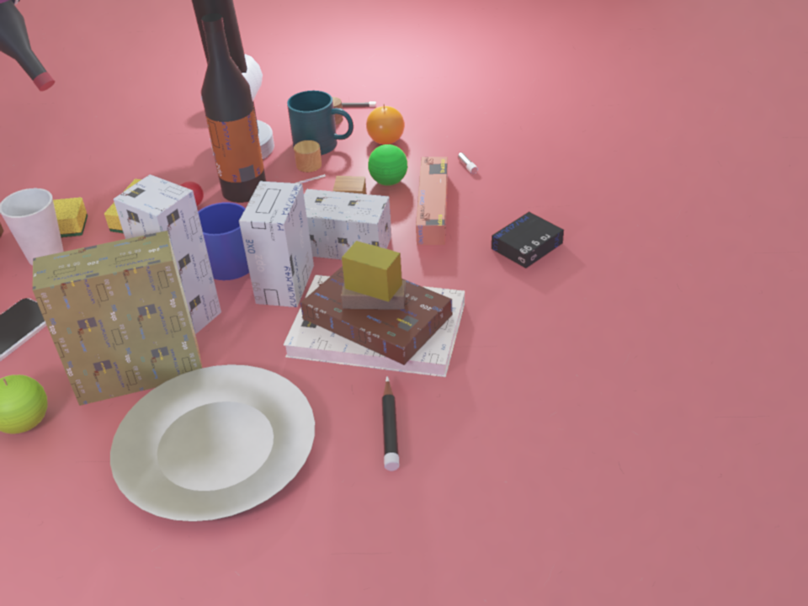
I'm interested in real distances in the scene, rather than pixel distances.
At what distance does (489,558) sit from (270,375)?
0.375 metres

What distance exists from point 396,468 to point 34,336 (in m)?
0.568

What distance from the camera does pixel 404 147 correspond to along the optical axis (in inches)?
63.58

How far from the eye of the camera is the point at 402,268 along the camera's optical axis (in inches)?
53.46

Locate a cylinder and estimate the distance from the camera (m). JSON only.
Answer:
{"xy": [307, 156], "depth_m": 1.546}

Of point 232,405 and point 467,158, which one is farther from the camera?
point 467,158

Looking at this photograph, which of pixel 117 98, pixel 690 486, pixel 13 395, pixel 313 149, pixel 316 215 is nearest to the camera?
pixel 690 486

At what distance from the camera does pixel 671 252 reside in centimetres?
135.6

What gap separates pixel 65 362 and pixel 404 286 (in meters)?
0.434

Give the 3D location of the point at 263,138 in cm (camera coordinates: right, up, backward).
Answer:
(-24.4, 28.6, -159.3)

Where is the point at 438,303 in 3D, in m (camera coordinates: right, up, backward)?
(0.046, -0.001, -1.212)

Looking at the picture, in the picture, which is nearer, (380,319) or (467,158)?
(380,319)

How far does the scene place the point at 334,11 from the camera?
2074mm

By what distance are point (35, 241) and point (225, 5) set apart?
46.7 cm

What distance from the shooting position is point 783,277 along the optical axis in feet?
4.272

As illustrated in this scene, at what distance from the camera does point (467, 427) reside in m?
1.117

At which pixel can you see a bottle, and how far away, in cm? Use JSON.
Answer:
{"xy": [230, 118], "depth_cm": 140.6}

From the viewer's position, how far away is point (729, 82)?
173.8cm

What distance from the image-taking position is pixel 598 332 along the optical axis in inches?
48.53
